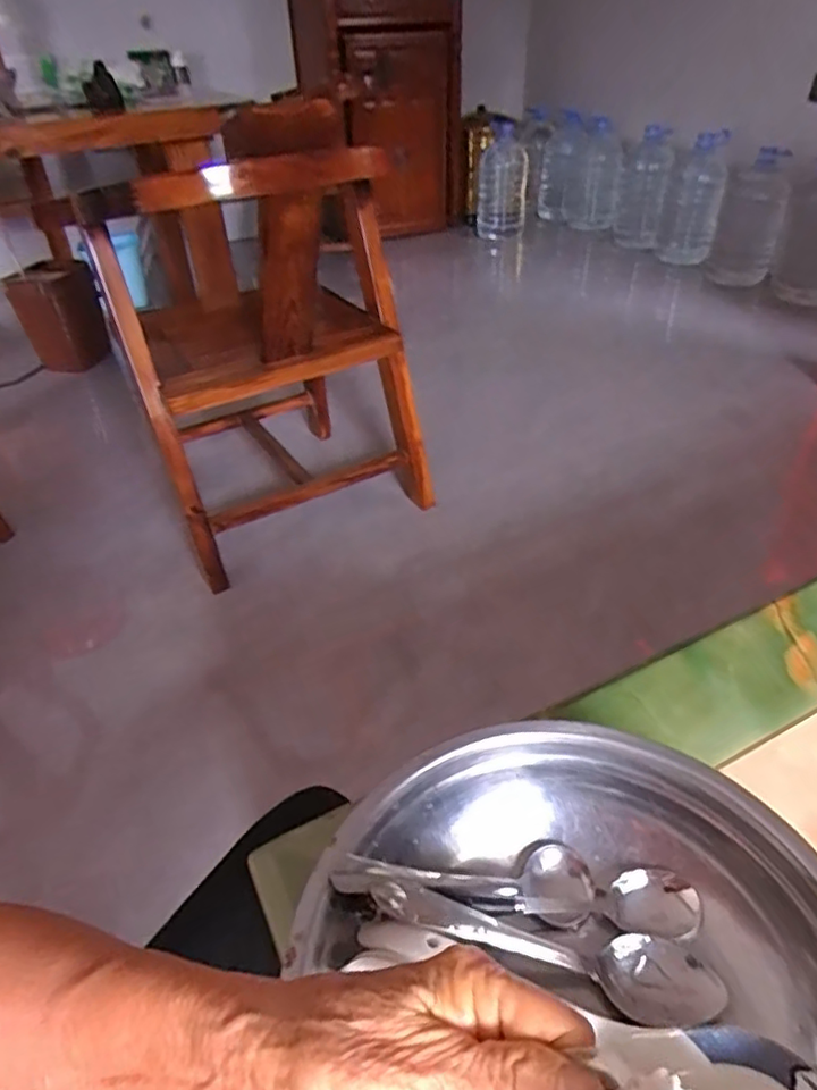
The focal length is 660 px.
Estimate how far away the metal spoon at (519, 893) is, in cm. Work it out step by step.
Opposite edges: (347, 855), (596, 894)
True span across the line of sight ≈ 13.6 cm
Span in pixels = √((596 − 347)² + (894 − 855)²) = 252 px
Depth = focal length × true span ÷ span in pixels = 660 × 13.6 ÷ 252 = 35.6 cm
